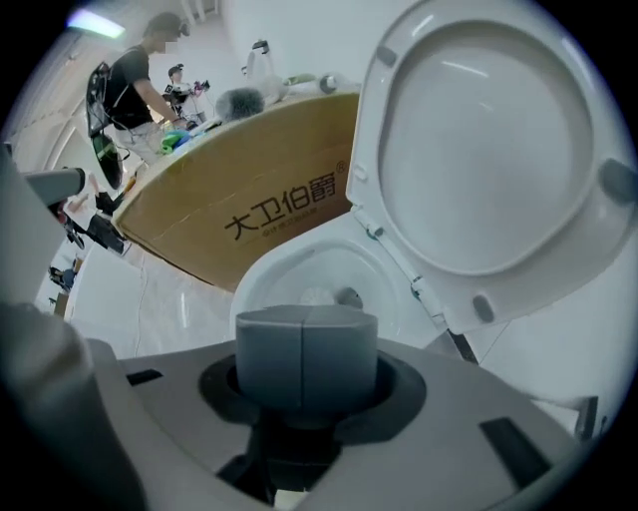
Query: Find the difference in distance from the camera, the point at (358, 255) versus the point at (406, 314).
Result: 11.7 cm farther.
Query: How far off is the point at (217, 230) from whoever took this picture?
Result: Close to 36.6 cm.
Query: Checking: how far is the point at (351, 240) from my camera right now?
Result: Roughly 36.0 cm.
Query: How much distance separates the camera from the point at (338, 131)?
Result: Somewhere near 29.3 cm.
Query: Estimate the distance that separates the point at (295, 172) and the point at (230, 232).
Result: Roughly 24.1 cm in a straight line.
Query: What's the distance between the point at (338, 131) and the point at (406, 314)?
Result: 42.9 cm or so.
